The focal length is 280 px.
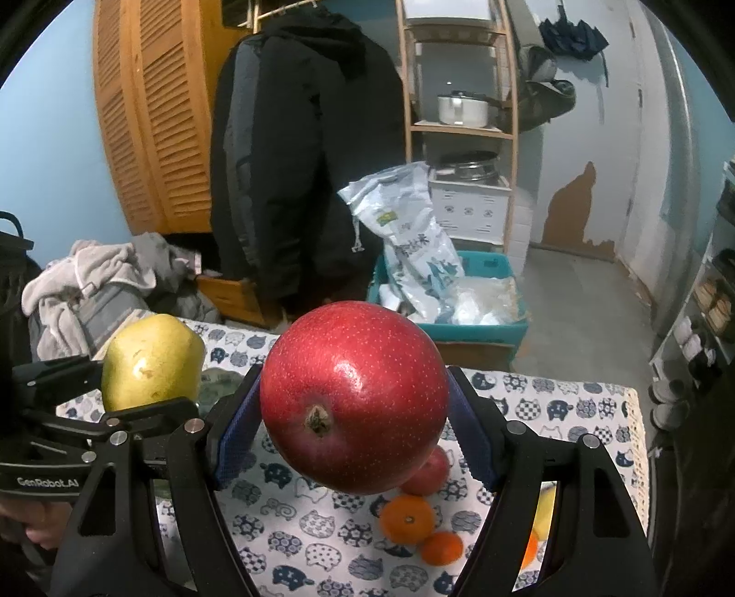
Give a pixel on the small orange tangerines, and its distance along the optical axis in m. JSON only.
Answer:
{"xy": [408, 518], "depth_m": 0.232}

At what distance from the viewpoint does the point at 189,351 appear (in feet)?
0.442

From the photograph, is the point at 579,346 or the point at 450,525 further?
the point at 579,346

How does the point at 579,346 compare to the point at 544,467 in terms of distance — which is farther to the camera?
the point at 579,346

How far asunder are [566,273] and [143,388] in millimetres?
1657

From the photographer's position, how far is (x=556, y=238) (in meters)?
1.346

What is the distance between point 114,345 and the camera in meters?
0.110

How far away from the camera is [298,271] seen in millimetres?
727

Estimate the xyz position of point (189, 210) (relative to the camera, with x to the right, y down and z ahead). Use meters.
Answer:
(-0.576, -0.300, 0.830)

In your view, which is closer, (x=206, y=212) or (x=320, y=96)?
(x=320, y=96)

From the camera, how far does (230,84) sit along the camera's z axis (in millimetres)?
529

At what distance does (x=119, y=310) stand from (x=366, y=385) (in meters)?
0.843

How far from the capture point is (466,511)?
262 millimetres

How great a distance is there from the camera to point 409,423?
0.239 feet

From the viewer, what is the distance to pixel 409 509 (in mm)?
242

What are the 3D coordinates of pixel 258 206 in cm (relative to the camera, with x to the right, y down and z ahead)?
(-21.9, -20.4, 59.4)

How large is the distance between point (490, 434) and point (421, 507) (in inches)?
10.39

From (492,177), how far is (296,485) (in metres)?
0.874
